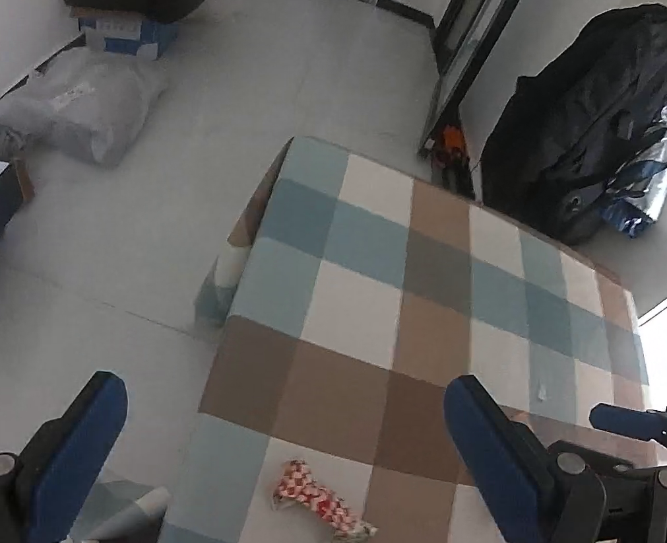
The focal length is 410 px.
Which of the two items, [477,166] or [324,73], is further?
[324,73]

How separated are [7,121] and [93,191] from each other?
0.866 feet

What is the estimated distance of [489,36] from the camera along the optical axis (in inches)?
32.28

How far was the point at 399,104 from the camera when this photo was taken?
1.344 metres

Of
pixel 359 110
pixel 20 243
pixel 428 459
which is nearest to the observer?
pixel 428 459

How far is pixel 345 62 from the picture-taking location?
1416 mm

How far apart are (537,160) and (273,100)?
0.836 m

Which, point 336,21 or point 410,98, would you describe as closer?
point 410,98

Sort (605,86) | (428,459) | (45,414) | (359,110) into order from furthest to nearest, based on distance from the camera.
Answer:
(359,110)
(45,414)
(605,86)
(428,459)

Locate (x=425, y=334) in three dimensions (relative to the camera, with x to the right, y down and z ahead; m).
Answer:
(0.066, 0.044, 0.281)

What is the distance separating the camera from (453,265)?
328mm

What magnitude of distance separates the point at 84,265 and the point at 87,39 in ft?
2.785

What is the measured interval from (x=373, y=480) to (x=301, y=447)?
0.048 meters

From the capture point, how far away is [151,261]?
703 millimetres

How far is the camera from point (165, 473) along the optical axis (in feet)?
1.718

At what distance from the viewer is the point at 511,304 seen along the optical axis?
0.328m

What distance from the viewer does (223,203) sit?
837 millimetres

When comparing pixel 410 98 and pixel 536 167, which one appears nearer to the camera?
pixel 536 167

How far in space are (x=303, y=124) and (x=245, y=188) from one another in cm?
32.8

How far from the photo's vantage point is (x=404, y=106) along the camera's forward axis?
4.407ft

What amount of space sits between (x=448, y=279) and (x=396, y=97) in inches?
48.48

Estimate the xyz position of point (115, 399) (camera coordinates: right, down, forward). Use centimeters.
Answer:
(-5.5, 3.3, 9.0)

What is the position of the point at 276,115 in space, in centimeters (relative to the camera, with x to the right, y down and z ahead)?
(-15.4, -43.9, 107.7)
